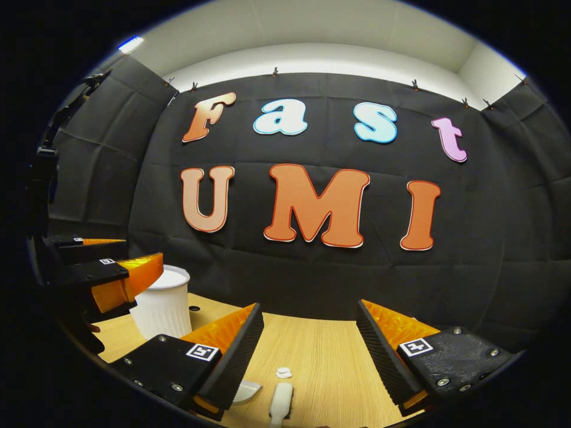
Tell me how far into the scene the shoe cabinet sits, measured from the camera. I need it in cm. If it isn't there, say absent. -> absent
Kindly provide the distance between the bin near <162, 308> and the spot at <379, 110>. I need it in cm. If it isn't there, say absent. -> ~106.1 cm
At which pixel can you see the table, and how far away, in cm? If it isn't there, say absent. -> <325, 356>, 38.4 cm
